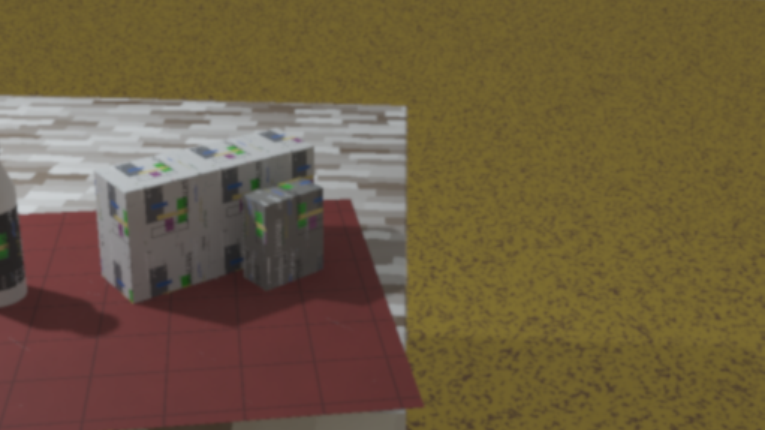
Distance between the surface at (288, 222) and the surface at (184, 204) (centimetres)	9.4
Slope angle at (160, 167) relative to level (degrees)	0
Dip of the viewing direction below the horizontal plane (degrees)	24
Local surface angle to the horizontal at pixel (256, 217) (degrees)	90
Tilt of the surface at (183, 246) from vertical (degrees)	0
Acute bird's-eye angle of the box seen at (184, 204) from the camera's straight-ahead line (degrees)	51
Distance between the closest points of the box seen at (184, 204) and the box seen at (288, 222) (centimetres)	1.0
